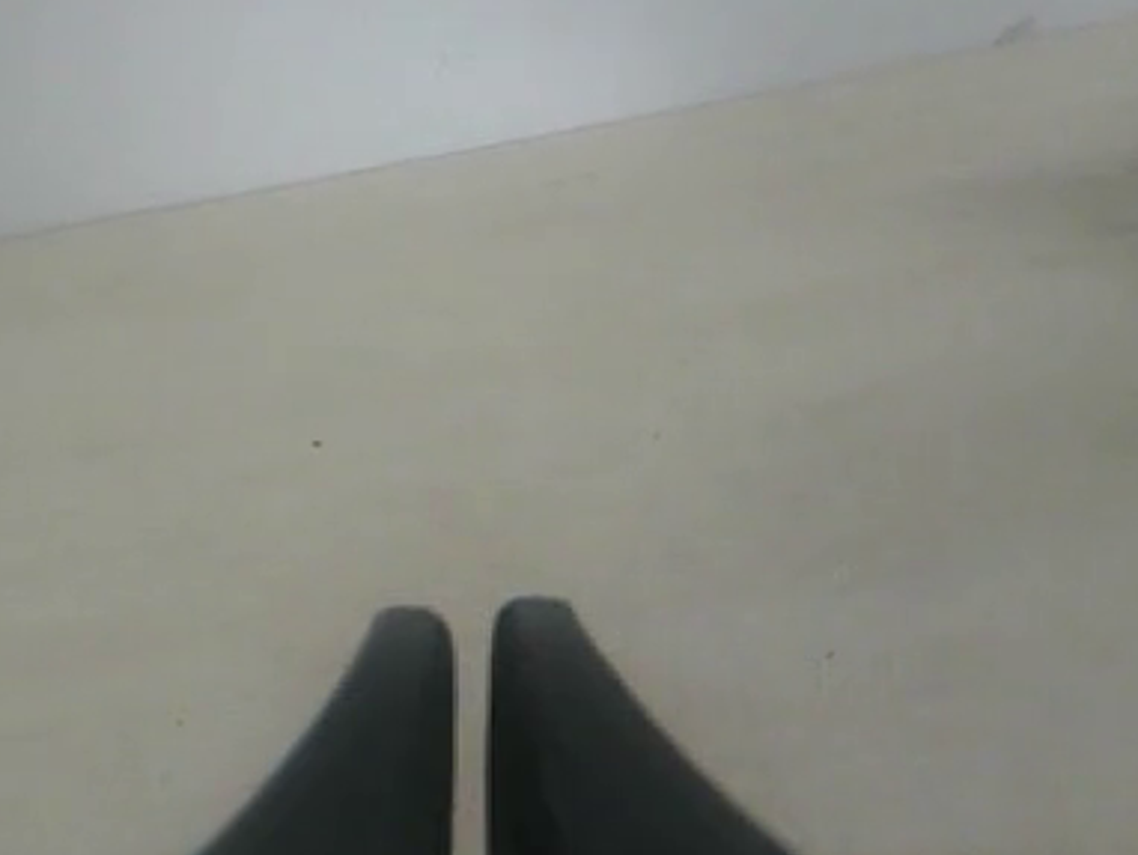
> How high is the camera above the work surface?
about 26.7cm
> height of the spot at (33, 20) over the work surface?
about 10.0cm
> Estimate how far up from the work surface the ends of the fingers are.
about 17.9cm
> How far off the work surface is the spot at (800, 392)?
about 0.0cm
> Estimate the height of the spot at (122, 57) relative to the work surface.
about 7.7cm
